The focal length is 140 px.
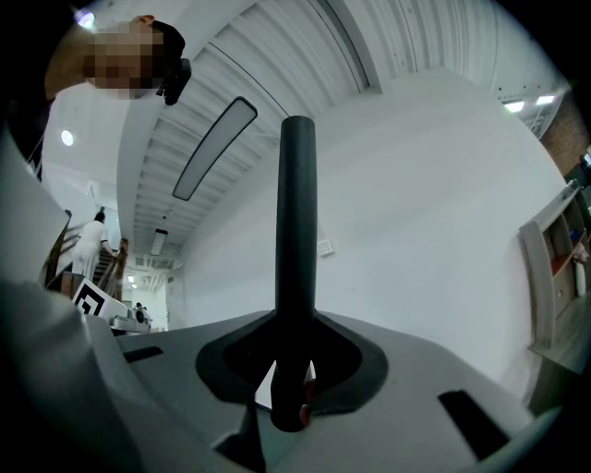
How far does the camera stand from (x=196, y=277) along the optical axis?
184.4 cm

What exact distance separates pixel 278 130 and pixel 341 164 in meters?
0.856

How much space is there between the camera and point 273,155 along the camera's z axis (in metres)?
1.374

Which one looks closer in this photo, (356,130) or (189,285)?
(356,130)

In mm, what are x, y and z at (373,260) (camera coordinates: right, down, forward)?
(401, 122, 656)

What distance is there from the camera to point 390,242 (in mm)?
628

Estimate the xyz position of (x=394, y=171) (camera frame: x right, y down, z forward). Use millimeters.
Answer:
(584, -388, 674)

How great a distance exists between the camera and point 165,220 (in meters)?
1.881

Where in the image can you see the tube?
(298,231)

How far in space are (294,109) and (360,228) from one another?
1.292 m

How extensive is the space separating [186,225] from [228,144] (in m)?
2.042

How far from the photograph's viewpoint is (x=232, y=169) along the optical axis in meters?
1.523

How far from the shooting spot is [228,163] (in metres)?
1.439

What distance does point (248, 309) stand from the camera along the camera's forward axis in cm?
106.9

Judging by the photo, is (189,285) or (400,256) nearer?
(400,256)

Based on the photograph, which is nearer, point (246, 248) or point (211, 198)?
point (246, 248)

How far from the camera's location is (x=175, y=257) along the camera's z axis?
273.1 cm

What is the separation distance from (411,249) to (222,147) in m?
1.434
